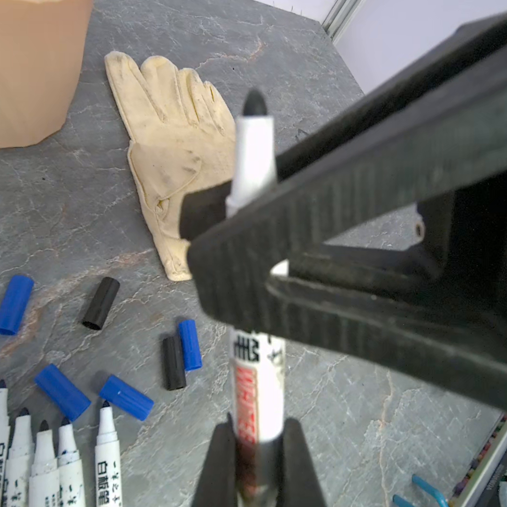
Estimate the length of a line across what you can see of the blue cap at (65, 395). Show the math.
Physical span: about 3.4 cm
Edge pixels: (41, 371), (82, 412)
Apparent span = sqrt((82 - 41)^2 + (412 - 371)^2) = 58 px
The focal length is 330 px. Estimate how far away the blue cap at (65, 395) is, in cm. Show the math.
Distance = focal length * physical span / apparent span = 330 * 3.4 / 58 = 19.3 cm
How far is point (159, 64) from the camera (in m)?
0.359
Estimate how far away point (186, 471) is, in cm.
21.8
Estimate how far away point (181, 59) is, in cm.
40.1
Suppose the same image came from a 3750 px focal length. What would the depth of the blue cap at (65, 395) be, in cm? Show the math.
Distance = focal length * physical span / apparent span = 3750 * 3.4 / 58 = 219.8 cm
